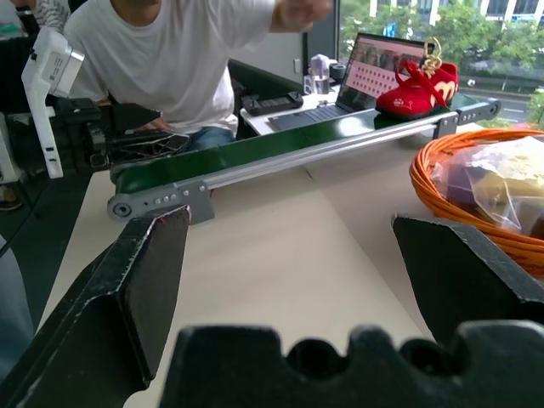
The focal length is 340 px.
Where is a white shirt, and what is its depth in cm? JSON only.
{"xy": [165, 65], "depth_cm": 82.2}
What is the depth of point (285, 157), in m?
0.437
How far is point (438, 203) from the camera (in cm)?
30.4
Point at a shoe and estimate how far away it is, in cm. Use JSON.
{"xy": [429, 88], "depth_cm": 48.5}
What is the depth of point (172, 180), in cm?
39.8
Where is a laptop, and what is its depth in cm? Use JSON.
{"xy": [376, 55], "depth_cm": 67.6}
